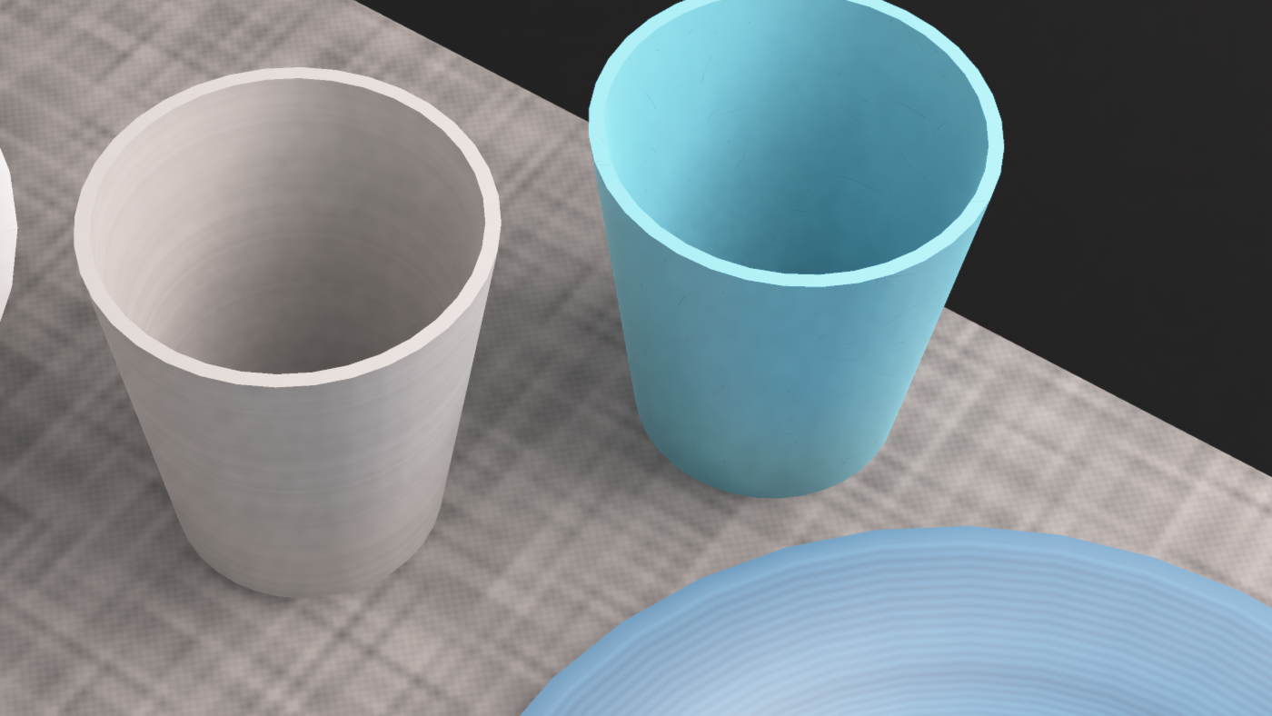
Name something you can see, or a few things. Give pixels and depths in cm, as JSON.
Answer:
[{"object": "cup", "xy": [792, 191], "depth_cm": 64.7}]

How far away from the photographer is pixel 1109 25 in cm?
109.3

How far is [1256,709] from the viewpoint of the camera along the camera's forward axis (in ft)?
1.944

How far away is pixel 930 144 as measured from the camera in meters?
0.617

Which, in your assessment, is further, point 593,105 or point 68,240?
point 68,240

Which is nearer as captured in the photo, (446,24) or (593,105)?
(593,105)

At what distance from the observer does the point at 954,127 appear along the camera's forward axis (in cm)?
60.7

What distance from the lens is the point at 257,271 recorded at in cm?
62.1

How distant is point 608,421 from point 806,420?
57 mm

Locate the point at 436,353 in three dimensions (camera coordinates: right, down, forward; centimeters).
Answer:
(-3.7, -0.1, 55.6)

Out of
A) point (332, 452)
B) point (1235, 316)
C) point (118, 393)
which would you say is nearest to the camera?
point (332, 452)

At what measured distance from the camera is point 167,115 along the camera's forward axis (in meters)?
0.583

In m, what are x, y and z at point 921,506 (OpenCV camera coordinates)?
(0.061, 0.032, 0.637)

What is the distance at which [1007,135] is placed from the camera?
1.164 metres

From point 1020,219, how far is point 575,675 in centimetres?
63.9

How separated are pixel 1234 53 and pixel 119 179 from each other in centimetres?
58.5

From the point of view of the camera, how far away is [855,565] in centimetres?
60.6

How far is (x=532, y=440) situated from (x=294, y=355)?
0.178ft
